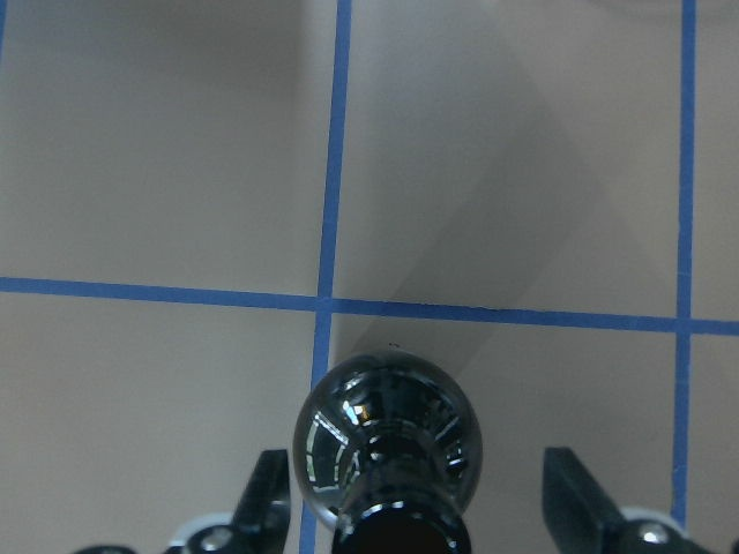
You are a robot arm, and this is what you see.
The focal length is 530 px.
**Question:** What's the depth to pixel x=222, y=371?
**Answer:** 35.6 cm.

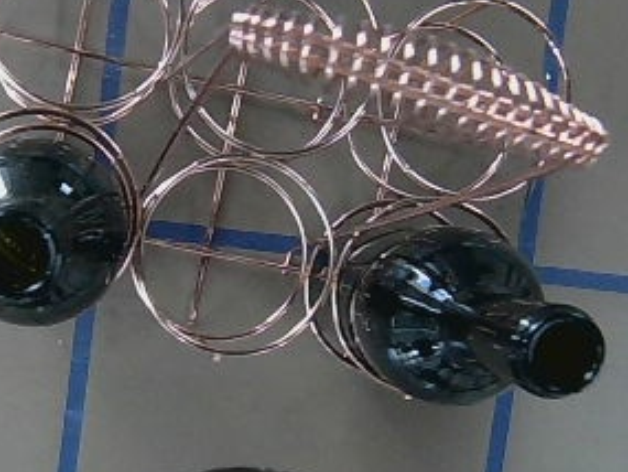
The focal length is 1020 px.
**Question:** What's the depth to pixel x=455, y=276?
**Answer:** 39.9 cm.

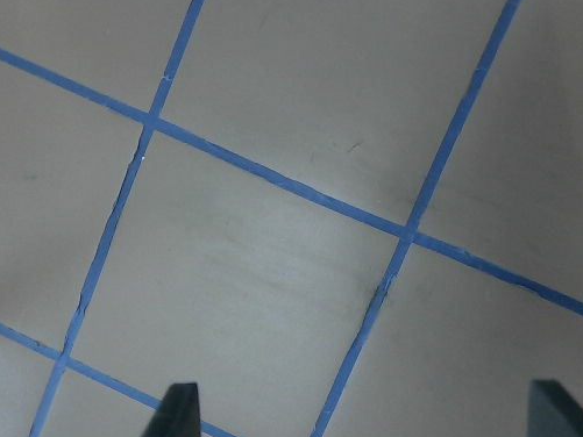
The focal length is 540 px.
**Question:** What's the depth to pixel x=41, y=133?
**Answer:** 49.4 cm.

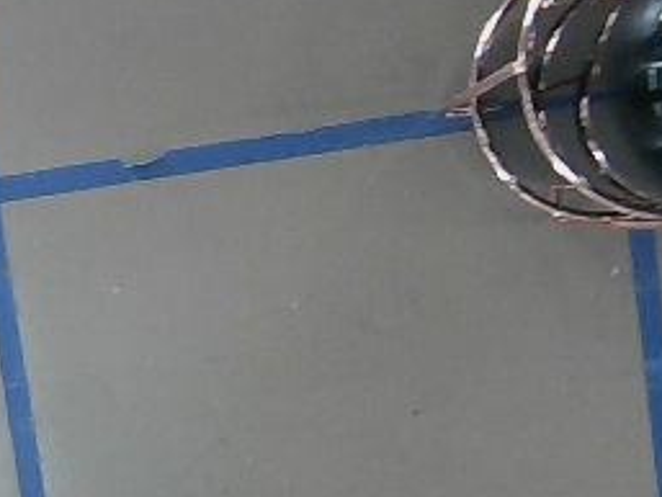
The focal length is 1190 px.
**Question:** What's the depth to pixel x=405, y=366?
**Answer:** 46.8 cm.

